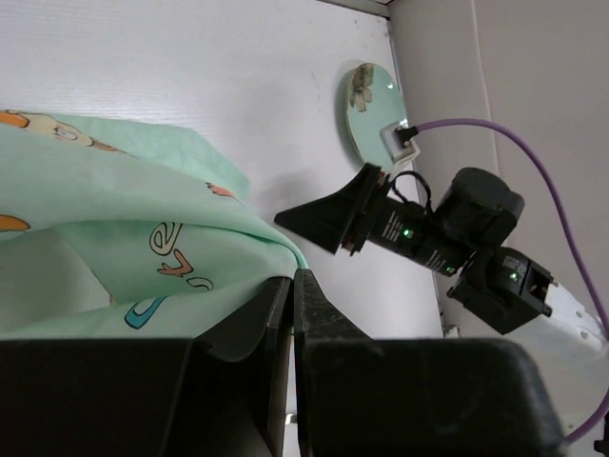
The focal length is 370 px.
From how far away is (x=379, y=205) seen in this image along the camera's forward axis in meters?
0.371

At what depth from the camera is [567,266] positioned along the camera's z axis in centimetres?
69.6

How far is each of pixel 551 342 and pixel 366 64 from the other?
0.502 metres

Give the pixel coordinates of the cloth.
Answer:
(114, 219)

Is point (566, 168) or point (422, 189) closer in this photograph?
point (566, 168)

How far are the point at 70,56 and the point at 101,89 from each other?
34mm

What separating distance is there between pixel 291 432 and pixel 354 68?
58.0 cm

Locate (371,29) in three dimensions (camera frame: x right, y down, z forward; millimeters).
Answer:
(121, -383, 692)

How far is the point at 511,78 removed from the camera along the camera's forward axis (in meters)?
0.675

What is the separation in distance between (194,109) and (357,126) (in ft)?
1.020

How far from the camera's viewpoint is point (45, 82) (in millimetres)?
311

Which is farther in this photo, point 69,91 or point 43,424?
point 69,91

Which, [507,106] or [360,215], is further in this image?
[507,106]

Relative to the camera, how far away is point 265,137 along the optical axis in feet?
1.587

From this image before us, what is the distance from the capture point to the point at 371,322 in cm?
64.5

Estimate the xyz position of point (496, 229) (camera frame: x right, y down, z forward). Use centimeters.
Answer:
(17.5, -0.4, 34.2)

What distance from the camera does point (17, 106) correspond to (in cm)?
29.7

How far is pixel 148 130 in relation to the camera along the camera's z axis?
0.371m
